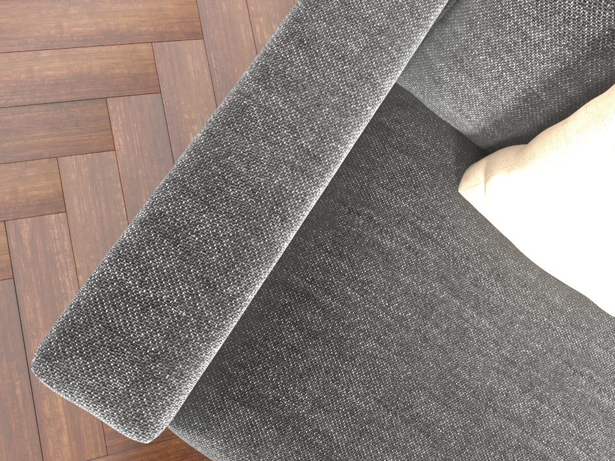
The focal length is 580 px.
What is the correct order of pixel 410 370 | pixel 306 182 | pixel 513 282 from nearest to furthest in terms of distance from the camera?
pixel 306 182, pixel 410 370, pixel 513 282

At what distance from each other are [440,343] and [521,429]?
25cm

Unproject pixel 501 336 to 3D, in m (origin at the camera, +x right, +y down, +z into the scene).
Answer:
(0.40, 0.22, 1.20)

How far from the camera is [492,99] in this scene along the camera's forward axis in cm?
112

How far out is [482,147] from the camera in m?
1.24

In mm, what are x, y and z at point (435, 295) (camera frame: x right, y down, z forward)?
(260, 131, 1167)

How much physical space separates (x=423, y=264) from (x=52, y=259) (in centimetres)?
85

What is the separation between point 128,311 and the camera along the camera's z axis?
75 centimetres

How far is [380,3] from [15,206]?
0.95m

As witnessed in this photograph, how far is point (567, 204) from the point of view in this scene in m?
1.07

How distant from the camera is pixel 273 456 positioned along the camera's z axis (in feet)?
3.46

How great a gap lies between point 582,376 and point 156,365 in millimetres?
935

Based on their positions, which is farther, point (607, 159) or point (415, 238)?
point (415, 238)

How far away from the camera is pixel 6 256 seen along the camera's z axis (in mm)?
1318

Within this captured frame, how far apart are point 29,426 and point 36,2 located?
3.31 feet

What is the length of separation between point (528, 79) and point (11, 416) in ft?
4.21

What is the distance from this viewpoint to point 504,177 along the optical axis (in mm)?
1097

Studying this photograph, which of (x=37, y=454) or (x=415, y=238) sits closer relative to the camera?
(x=415, y=238)

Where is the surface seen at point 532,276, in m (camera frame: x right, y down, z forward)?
(0.49, 0.10, 1.24)

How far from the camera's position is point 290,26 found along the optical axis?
89 centimetres

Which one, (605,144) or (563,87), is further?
(563,87)

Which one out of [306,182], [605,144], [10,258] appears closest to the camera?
[306,182]

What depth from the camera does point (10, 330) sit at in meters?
1.30
